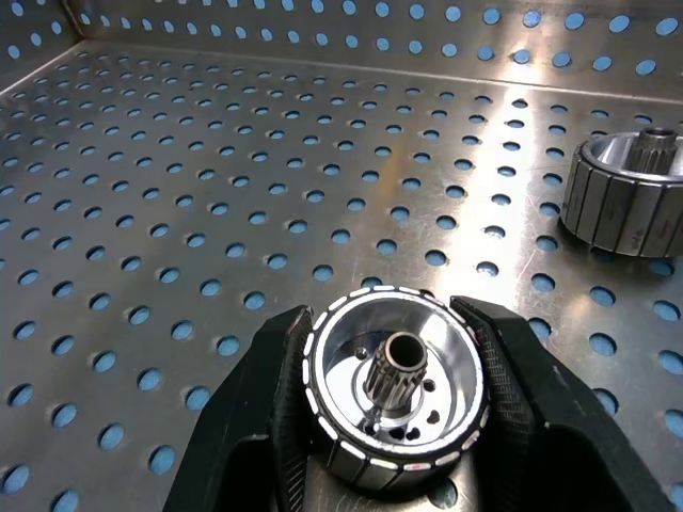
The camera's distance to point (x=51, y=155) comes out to 20.8 centimeters.
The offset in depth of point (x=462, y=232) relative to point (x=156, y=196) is -2.4 centimeters.
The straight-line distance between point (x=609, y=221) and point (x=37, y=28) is 34.6 centimeters.
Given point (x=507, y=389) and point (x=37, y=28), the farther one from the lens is point (x=37, y=28).
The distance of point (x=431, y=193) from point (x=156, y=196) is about 11.7 centimeters.
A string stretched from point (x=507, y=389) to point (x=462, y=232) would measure 8.9 centimeters.
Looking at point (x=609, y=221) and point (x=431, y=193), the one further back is point (x=431, y=193).
